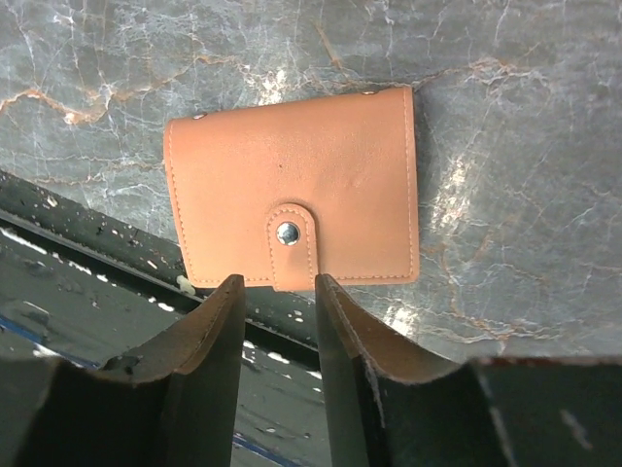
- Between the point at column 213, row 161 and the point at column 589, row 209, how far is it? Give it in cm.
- 15 centimeters
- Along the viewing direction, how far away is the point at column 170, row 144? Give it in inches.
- 7 inches
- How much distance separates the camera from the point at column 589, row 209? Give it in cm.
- 17 centimeters
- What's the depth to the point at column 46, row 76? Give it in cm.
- 21 centimeters
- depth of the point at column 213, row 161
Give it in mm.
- 175 millimeters
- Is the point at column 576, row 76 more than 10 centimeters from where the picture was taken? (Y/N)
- Y
